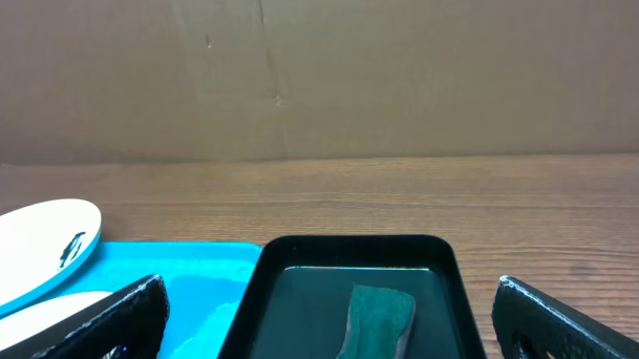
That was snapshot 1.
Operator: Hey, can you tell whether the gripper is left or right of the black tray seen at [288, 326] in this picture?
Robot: right
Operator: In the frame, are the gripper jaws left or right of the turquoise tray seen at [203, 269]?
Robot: right
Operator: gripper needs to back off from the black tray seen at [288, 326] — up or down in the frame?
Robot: up
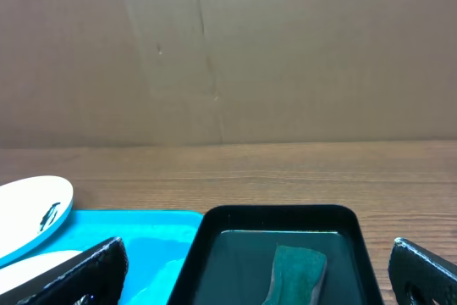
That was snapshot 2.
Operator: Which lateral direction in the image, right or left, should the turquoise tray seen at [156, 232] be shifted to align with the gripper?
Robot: right
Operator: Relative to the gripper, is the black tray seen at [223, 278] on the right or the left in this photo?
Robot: left
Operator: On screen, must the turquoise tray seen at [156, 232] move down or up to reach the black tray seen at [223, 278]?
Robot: down
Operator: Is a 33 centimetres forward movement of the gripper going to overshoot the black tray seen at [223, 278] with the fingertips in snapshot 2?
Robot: yes
